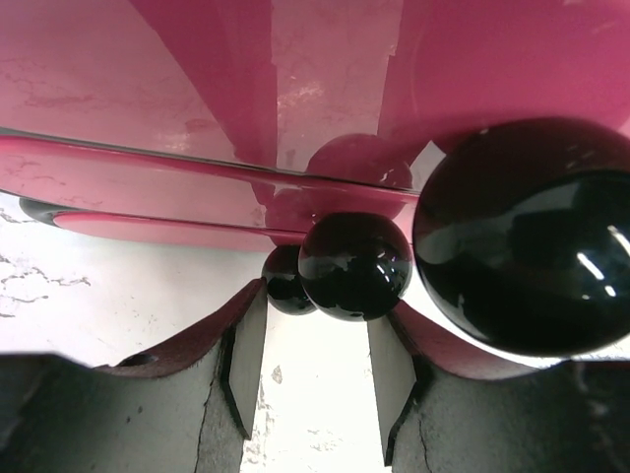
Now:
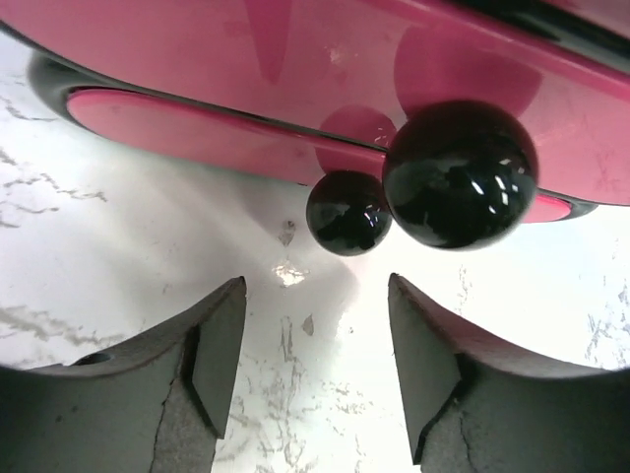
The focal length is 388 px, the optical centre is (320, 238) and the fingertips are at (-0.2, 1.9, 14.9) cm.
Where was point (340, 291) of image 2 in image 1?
[302, 342]
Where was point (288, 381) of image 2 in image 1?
[263, 427]
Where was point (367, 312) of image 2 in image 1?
[329, 358]
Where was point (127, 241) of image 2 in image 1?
[110, 317]
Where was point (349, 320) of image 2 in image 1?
[313, 366]
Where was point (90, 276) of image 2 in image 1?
[79, 352]
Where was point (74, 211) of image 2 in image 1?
[62, 296]
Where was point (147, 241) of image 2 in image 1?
[128, 315]
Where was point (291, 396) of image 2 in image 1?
[267, 441]
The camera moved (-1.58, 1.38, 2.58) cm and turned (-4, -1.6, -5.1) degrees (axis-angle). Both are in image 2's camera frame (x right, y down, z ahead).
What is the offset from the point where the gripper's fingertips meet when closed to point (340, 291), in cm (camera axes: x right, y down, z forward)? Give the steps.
In image 1: (302, 342)
Lens distortion: small
Without the rotation = (302, 342) rotated by (4, 1.6, 5.1) degrees = (305, 312)
Shift in x = 305 - 340 = -35 px
Pixels from centre = 305 - 320 = -15 px
Depth = (focal length · move right - pixels from centre · move ahead) / shift = (388 · (-1.58) - (-15) · 2.58) / (-35) = (-613.04 - (-38.7)) / (-35) = -574.34 / (-35) = 16.4 cm
Right of the camera = (x - centre x) · depth / focal length = (340 - 320) · 16.4 / 388 = 0.8 cm
Down from the camera = (y - centre y) · depth / focal length = (291 - 238) · 16.4 / 388 = 2.2 cm
From the fingertips = (right, down, depth) - fingertips = (0.8, 2.2, 16.4) - (-0.2, 1.9, 14.9) = (1.0, 0.3, 1.5) cm
Between the fingers? maybe
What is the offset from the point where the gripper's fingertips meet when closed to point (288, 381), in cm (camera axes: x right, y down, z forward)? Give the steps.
In image 1: (263, 427)
Lens distortion: small
Without the rotation = (263, 427) rotated by (4, 1.6, 5.1) degrees = (261, 389)
Shift in x = 261 - 288 = -27 px
Pixels from centre = 261 - 320 = -59 px
Depth = (focal length · move right - pixels from centre · move ahead) / shift = (388 · (-1.58) - (-59) · 2.58) / (-27) = (-613.04 - (-152.22)) / (-27) = -460.82 / (-27) = 17.1 cm
Right of the camera = (x - centre x) · depth / focal length = (288 - 320) · 17.1 / 388 = -1.4 cm
Down from the camera = (y - centre y) · depth / focal length = (381 - 238) · 17.1 / 388 = 6.3 cm
From the fingertips = (right, down, depth) - fingertips = (-1.4, 6.3, 17.1) - (-0.2, 1.9, 14.9) = (-1.2, 4.4, 2.2) cm
Between the fingers? no
